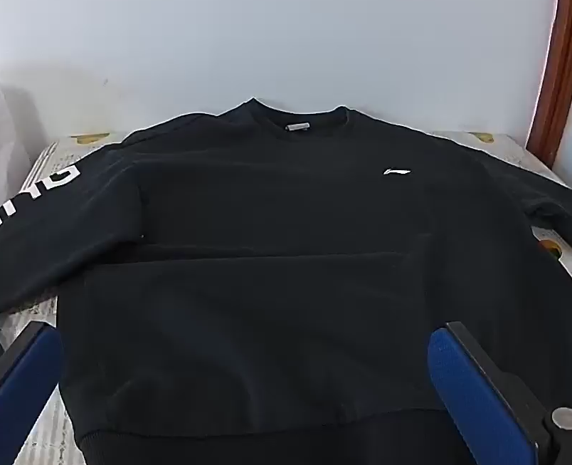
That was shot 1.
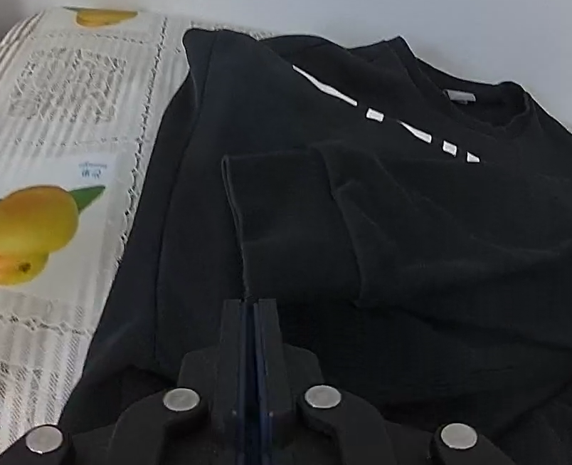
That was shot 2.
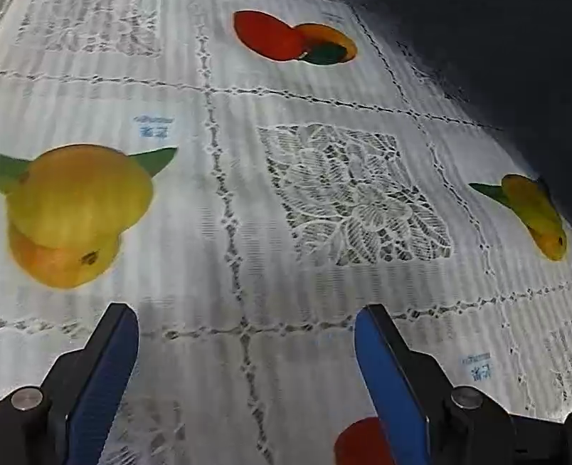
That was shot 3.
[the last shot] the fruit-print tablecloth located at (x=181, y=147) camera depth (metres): 0.177
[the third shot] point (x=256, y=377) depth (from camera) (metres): 0.137
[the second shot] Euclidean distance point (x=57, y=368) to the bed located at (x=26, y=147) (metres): 0.140
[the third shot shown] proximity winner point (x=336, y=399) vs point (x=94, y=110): point (x=336, y=399)
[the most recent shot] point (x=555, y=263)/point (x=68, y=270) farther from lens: point (x=555, y=263)
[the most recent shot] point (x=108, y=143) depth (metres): 0.166
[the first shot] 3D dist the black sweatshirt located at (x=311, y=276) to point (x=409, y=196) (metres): 0.223
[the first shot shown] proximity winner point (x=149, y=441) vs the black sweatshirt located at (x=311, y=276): point (x=149, y=441)
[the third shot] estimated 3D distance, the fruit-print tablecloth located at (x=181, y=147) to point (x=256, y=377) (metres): 0.098
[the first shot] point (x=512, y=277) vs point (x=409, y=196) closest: point (x=512, y=277)
